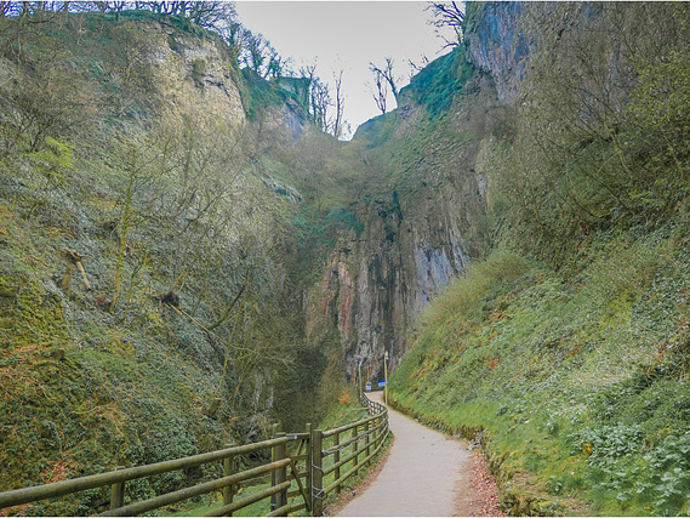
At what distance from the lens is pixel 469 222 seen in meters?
32.4

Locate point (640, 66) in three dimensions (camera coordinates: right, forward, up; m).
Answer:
(8.56, 11.25, 5.58)

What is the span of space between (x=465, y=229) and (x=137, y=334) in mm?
25966

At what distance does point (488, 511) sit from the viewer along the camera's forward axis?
5.76 meters

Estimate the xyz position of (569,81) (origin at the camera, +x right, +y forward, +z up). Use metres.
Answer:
(8.79, 15.23, 6.94)

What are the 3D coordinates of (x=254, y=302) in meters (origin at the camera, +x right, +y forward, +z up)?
(-6.16, 26.27, -2.95)

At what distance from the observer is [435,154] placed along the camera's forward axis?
40920 mm

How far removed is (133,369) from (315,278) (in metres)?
26.3

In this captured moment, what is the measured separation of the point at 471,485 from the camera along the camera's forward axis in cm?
710

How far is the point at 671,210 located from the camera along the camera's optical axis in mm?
11133

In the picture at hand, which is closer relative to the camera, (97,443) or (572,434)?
(572,434)

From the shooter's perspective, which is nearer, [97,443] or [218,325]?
[97,443]

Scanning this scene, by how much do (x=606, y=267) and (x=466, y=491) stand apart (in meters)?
8.36

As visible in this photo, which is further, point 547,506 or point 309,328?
point 309,328

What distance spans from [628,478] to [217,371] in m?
17.5

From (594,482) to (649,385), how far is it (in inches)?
90.3

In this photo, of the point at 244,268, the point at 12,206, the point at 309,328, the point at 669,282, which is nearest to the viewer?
the point at 669,282

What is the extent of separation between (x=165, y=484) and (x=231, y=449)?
9.62m

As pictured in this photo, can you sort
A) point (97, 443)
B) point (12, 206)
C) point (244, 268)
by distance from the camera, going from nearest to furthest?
point (97, 443) < point (12, 206) < point (244, 268)

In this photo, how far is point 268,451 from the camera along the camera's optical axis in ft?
66.1

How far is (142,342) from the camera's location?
15.4 m

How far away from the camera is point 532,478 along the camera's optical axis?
574 centimetres

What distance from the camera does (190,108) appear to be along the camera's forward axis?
3102cm
